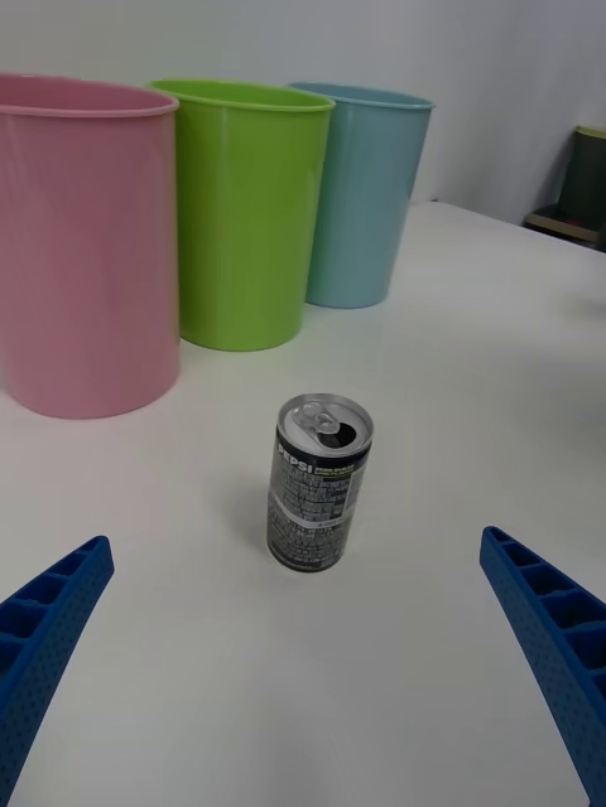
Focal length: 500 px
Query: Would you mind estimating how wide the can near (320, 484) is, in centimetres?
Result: 5.1cm
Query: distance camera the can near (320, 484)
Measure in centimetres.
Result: 26.0cm
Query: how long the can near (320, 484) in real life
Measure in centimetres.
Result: 11.0cm
